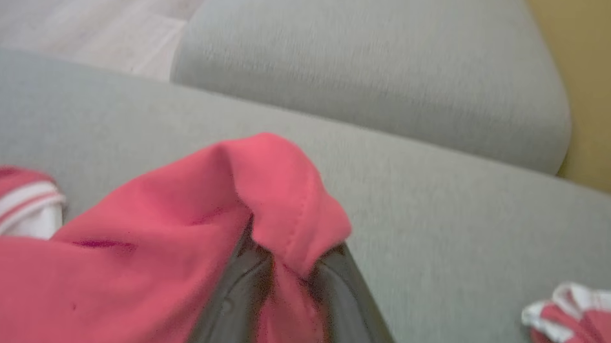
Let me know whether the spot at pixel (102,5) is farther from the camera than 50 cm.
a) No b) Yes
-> b
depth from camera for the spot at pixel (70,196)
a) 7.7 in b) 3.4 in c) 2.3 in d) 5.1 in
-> a
